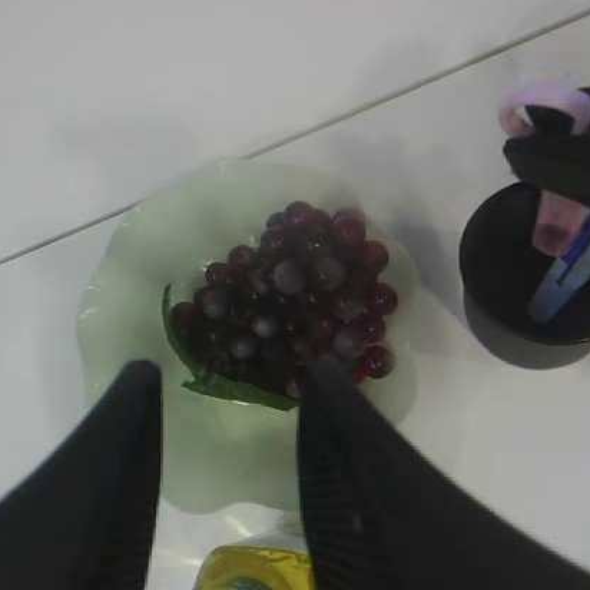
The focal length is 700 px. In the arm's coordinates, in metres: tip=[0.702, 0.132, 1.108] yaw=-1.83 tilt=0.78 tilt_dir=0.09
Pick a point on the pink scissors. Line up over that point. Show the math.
Pink scissors: pixel (560, 218)
Where the gripper would land: (400, 464)
Error right in the picture: about 0.091 m
Error up in the picture: about 0.108 m
Picture right, in the arm's axes = (cos(yaw), sin(yaw)) = (cos(-1.83), sin(-1.83)) = (-0.256, -0.967)
Picture up, in the arm's axes = (-sin(yaw), cos(yaw)) = (0.967, -0.256)
Move = error right * picture right + error up * picture up = 0.091 * (-0.256, -0.967) + 0.108 * (0.967, -0.256) = (0.081, -0.116) m
Goal = tip + move = (0.702, 0.132) + (0.081, -0.116) = (0.783, 0.016) m
Distance to move = sqrt(0.081^2 + (-0.116)^2) = 0.141 m
Already lined up (within 0.02 m)? 0.141 >= 0.02, so no
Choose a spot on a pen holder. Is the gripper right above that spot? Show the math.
Pen holder: pixel (503, 268)
Where the gripper would land: (400, 464)
Error right in the picture: about 0.066 m
Error up in the picture: about 0.094 m
Picture right, in the arm's axes = (cos(yaw), sin(yaw)) = (cos(-1.83), sin(-1.83)) = (-0.256, -0.967)
Picture up, in the arm's axes = (-sin(yaw), cos(yaw)) = (0.967, -0.256)
Move = error right * picture right + error up * picture up = 0.066 * (-0.256, -0.967) + 0.094 * (0.967, -0.256) = (0.074, -0.088) m
Goal = tip + move = (0.702, 0.132) + (0.074, -0.088) = (0.776, 0.044) m
Distance to move = sqrt(0.074^2 + (-0.088)^2) = 0.115 m
Lined up (within 0.02 m)? 0.115 >= 0.02, so no
